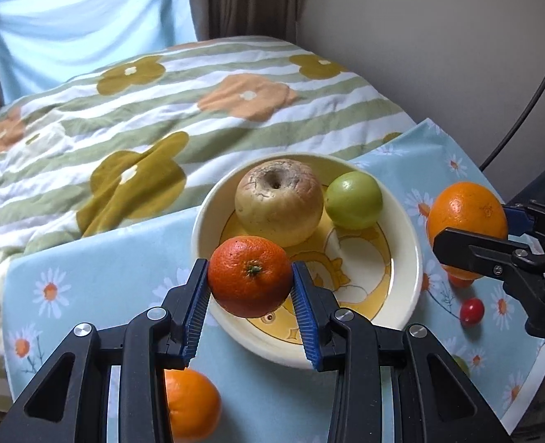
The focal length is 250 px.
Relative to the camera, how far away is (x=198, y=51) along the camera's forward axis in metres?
0.791

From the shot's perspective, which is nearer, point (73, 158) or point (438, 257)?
point (438, 257)

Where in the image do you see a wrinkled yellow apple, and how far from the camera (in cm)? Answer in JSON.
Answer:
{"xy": [280, 203], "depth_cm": 17.6}

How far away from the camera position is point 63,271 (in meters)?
0.185

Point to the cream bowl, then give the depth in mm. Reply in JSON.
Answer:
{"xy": [412, 275], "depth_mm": 196}

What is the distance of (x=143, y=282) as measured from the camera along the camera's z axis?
0.647 feet

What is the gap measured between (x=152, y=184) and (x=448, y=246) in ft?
1.582

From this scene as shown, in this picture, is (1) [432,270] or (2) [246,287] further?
(1) [432,270]

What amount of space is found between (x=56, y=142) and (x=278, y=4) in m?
1.246

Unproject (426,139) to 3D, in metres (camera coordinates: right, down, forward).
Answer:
(0.278, -0.137, 0.374)

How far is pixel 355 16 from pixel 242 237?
1157 millimetres

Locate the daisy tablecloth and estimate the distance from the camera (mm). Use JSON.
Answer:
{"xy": [113, 263], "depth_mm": 201}

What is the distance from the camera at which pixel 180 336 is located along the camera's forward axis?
7.1 cm

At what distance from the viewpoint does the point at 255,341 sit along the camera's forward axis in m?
0.156

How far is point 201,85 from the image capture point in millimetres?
689

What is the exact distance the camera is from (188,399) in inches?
4.68

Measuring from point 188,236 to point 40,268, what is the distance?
174mm

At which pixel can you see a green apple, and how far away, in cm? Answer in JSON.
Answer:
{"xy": [354, 200], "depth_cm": 20.7}

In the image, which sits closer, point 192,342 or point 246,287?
point 192,342

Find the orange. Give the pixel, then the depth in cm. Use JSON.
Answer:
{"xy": [465, 214], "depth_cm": 10.3}

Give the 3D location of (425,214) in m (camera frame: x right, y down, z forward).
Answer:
(0.191, -0.005, 0.275)

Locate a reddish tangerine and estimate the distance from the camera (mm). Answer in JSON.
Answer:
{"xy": [250, 275], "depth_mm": 100}

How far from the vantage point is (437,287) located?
0.224 m
